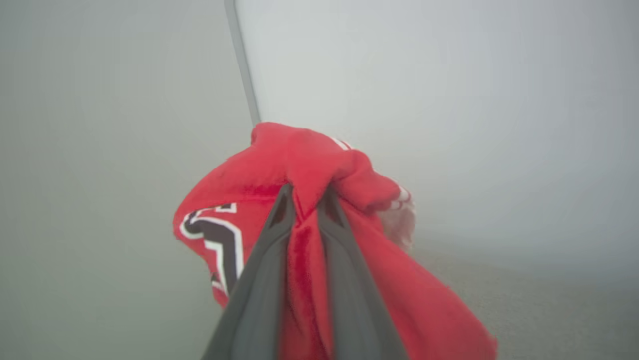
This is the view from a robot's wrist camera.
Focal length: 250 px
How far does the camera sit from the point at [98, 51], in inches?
14.4 inches from the camera.
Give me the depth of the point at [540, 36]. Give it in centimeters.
I'd estimate 36.8 centimeters.
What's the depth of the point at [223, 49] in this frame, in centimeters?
The camera is 55.9 centimeters from the point at [223, 49].
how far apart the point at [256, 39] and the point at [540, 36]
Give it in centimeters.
Approximately 56.7 centimeters.
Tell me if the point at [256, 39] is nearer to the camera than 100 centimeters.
Yes
